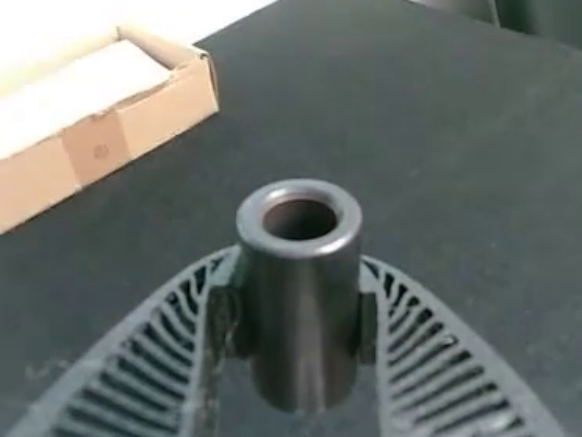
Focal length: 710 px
Depth of the spot at <395, 406> from the viewer?
A: 9.5cm
B: 4.8cm
Answer: A
the black-covered table located at <574, 191> vs the spot at <93, 69>, which is further away
A: the black-covered table located at <574, 191>
B: the spot at <93, 69>
Answer: B
the camera and the spot at <91, 256> less than 20cm apart?
A: Yes
B: No
Answer: B
Is it the case that the spot at <293, 267> is closer to the camera than the spot at <207, 171>?
A: No
B: Yes
Answer: B
How far is the spot at <543, 7> from me, looking through this camera?
A: 120.6cm
B: 70.0cm
Answer: B
How far apart are the spot at <395, 406> and the black-covered table located at <574, 191> in real space, point to point?
A: 26.3cm
B: 37.8cm
Answer: B
